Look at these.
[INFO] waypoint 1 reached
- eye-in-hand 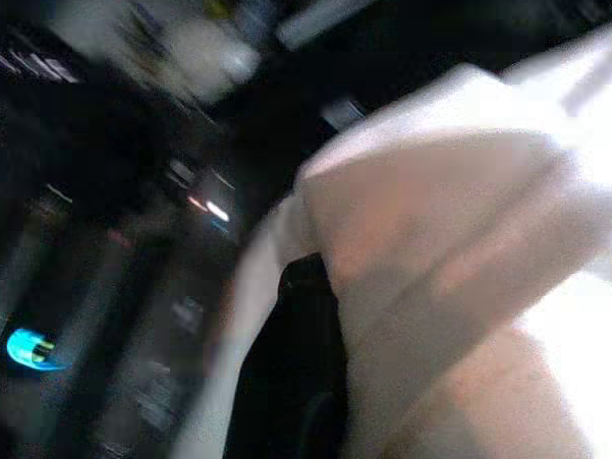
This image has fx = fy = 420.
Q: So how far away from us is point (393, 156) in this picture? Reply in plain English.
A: The depth at point (393, 156) is 8.0 centimeters.
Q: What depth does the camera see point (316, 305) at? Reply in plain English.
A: The camera sees point (316, 305) at a depth of 6.9 centimeters.
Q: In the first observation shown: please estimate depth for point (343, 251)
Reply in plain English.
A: The estimated depth of point (343, 251) from the camera is 7.5 centimeters.
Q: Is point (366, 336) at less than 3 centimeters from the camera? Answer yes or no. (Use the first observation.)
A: No
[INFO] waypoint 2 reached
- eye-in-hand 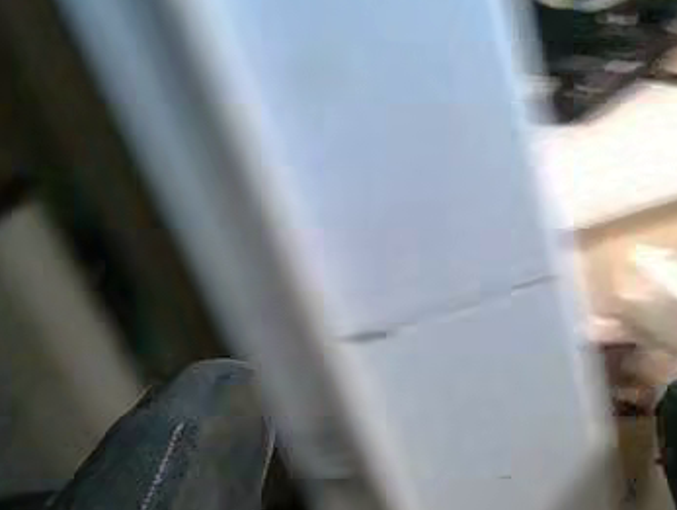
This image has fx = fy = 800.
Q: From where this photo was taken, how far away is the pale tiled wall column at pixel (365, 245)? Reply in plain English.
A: In this image, the depth of the pale tiled wall column at pixel (365, 245) is roughly 44.0 centimeters.
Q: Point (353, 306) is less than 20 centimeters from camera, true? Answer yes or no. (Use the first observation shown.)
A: Yes
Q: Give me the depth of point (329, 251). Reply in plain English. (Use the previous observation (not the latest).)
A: Point (329, 251) sits 7.8 centimeters from the camera.
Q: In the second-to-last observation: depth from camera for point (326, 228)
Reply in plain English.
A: The camera is separated from point (326, 228) by 8.2 centimeters.
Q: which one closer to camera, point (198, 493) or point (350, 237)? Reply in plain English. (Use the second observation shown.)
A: In the comparison between point (198, 493) and point (350, 237), the closer to the camera is point (198, 493).
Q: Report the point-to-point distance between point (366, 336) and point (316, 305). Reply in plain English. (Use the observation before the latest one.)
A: The distance separating point (366, 336) and point (316, 305) is roughly 1.0 centimeters.
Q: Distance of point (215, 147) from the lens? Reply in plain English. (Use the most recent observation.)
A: The distance from the camera to point (215, 147) is 41.1 centimeters.
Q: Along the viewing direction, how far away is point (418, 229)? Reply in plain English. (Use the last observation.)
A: Measured from the camera, point (418, 229) is 44.0 centimeters away.
